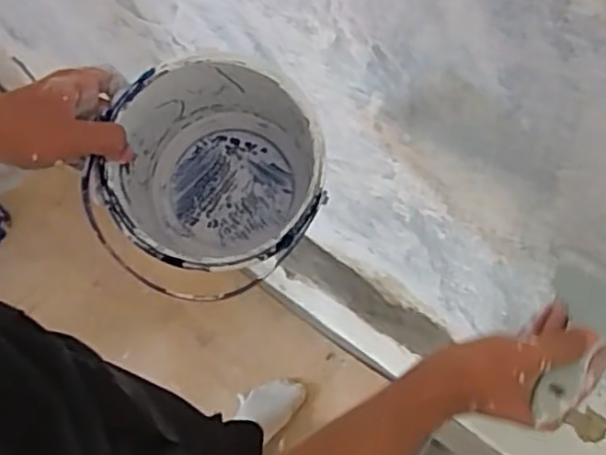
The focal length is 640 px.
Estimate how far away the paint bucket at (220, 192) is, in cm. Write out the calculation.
Opposite edges: (204, 55), (204, 302)
Actual span ≈ 20.8 cm
Apparent span = 302 − 55 = 247 px
Distance = focal length × actual span / apparent span = 640 × 20.8 / 247 = 53.9 cm
